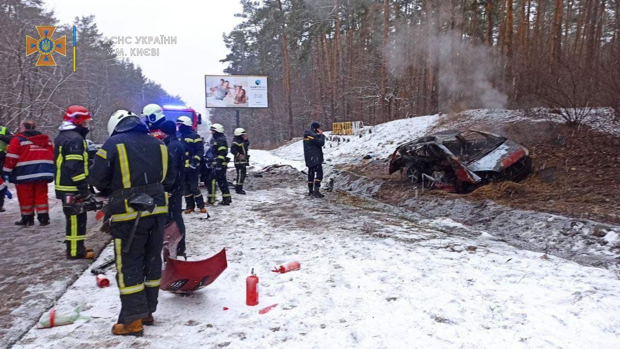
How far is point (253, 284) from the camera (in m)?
3.660
